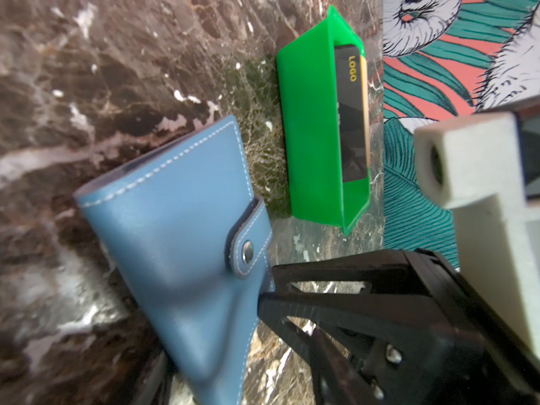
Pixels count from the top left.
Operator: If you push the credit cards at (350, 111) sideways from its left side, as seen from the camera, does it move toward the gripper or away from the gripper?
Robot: away from the gripper
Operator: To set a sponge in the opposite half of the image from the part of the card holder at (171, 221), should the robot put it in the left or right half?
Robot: right
